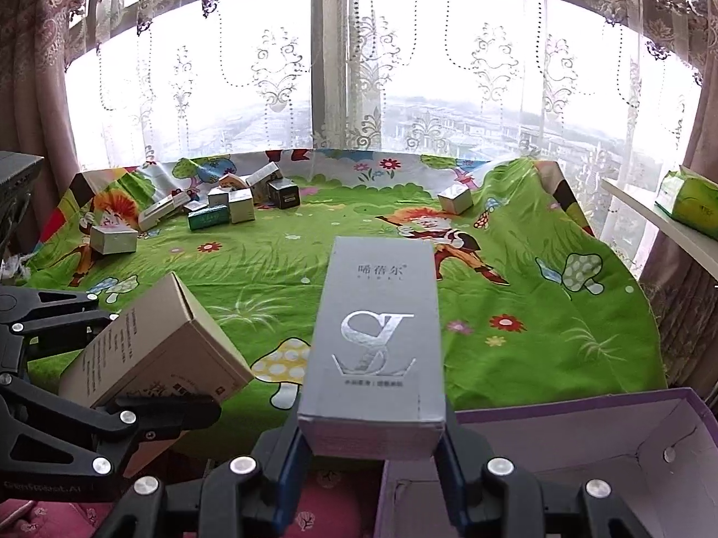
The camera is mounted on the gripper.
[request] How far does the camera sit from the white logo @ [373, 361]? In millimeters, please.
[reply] Roughly 101 millimeters from the viewpoint.
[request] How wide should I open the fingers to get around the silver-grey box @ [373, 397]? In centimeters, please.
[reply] About 4.0 centimeters, judging by the image.
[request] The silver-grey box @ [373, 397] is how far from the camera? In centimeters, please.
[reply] Approximately 9.3 centimeters.
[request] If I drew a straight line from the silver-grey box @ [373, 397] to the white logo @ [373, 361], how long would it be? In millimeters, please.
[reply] It's about 12 millimeters.
